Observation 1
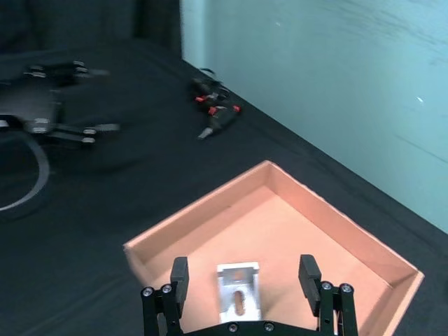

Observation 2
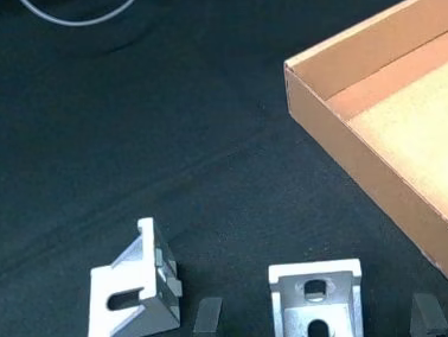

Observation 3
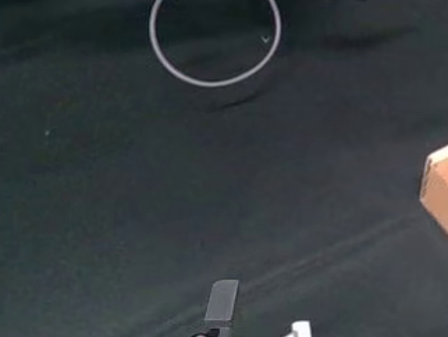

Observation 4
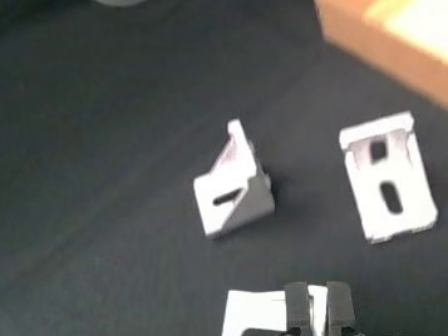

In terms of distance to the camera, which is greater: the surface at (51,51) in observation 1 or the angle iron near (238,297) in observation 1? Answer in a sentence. Between the surface at (51,51) in observation 1 and the angle iron near (238,297) in observation 1, the one lying at greater depth is the surface at (51,51) in observation 1.
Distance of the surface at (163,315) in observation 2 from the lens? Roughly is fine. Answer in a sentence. The distance from the camera to the surface at (163,315) in observation 2 comes out to 20cm.
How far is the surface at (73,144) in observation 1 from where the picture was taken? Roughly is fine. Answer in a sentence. The surface at (73,144) in observation 1 is at a depth of 27cm.
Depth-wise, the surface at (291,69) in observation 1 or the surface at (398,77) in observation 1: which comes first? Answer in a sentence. The surface at (291,69) in observation 1 and the surface at (398,77) in observation 1 differ in depth, and the closer of them is the surface at (398,77) in observation 1.
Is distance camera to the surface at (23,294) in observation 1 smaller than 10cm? no
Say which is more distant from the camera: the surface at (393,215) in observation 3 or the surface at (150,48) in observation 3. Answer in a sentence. Comparing the surface at (150,48) in observation 3 and the surface at (393,215) in observation 3, the more distant object is the surface at (150,48) in observation 3.
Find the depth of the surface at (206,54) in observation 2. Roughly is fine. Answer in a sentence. Along the camera's viewing axis, the surface at (206,54) in observation 2 is 32cm out.
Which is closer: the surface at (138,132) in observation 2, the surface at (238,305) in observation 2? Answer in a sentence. Between the surface at (138,132) in observation 2 and the surface at (238,305) in observation 2, the lens is nearest to the surface at (238,305) in observation 2.
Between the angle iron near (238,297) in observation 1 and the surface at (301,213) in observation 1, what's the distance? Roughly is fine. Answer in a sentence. In the real scene, the angle iron near (238,297) in observation 1 and the surface at (301,213) in observation 1 are separated by 14cm, point to point.
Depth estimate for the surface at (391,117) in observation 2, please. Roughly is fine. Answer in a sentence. From the lens, the surface at (391,117) in observation 2 is about 26cm away.
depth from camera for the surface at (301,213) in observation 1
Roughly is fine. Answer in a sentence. The camera is separated from the surface at (301,213) in observation 1 by 35cm.
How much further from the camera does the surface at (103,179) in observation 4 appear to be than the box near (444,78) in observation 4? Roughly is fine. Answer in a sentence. The front-to-back separation from the box near (444,78) in observation 4 back to the surface at (103,179) in observation 4 is 7cm.
